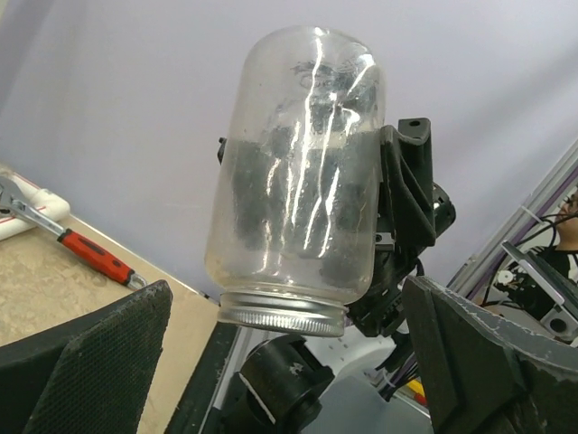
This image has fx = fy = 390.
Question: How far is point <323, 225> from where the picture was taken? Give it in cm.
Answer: 15.4 centimeters

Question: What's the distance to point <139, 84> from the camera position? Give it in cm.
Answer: 63.9 centimeters

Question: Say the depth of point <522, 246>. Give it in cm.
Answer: 60.5 centimeters

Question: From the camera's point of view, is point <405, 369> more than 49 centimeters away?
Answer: yes

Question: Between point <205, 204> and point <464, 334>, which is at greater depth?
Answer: point <205, 204>

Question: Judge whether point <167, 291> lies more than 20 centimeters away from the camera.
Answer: no

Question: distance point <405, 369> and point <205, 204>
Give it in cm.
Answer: 46.0 centimeters

